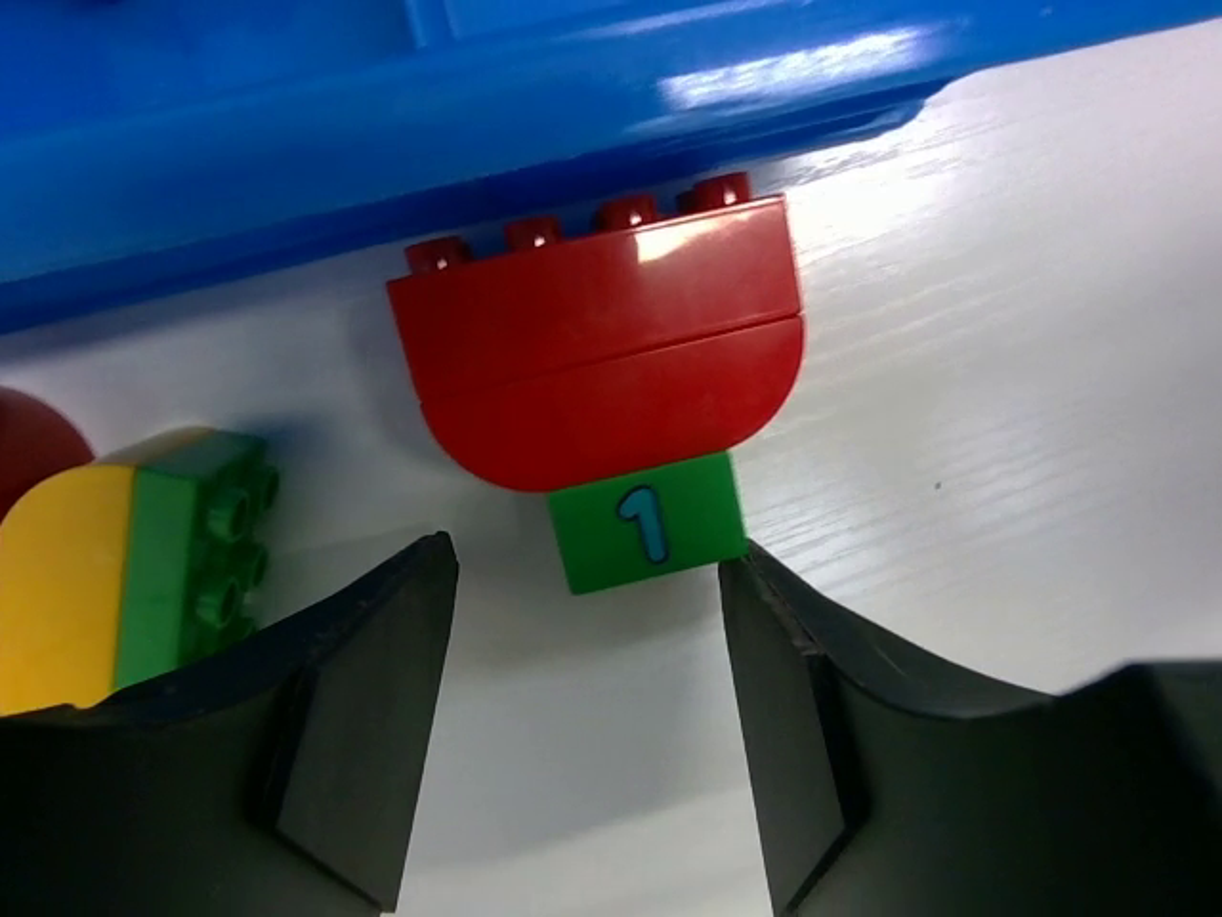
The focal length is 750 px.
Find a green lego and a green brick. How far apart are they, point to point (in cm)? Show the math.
Green lego: pixel (201, 495), depth ≈ 12.0 cm
Green brick: pixel (663, 520), depth ≈ 12.6 cm
Gap across the image ≈ 7.5 cm
Depth gap = 12.6 - 12.0 = 0.6 cm
Straight-line distance = √(gap across the image² + depth gap²) = √(7.5² + 0.6²) = 7.5 cm
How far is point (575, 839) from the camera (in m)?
0.172
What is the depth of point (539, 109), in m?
0.060
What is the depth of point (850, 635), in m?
0.092
